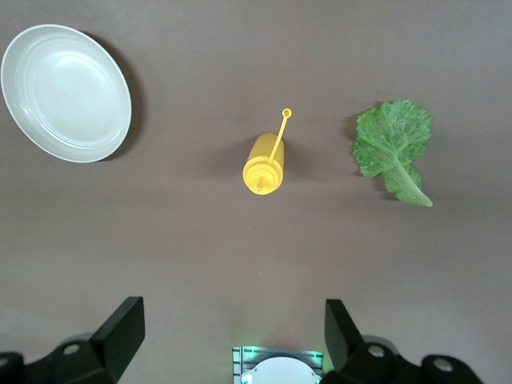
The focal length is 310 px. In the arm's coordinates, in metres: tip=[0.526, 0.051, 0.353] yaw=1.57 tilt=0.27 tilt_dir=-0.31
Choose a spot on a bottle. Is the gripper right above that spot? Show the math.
Bottle: pixel (264, 164)
Spot straight below the gripper: (261, 182)
Offset right in the picture ≈ 0.003 m
Offset up in the picture ≈ 0.020 m
Picture right, in the arm's axes = (cos(yaw), sin(yaw)) = (cos(1.57), sin(1.57)) = (0.001, 1.000)
Picture up, in the arm's axes = (-sin(yaw), cos(yaw)) = (-1.000, 0.001)
Move = offset right × picture right + offset up × picture up = 0.003 × (0.001, 1.000) + 0.020 × (-1.000, 0.001) = (-0.020, 0.003) m
New position = tip + move = (0.526, 0.051) + (-0.020, 0.003) = (0.506, 0.054) m
Length of the move = √((-0.020)² + 0.003²) = 0.02022 m
Lined up (within 0.02 m)? 0.02022 ≥ 0.02, so no
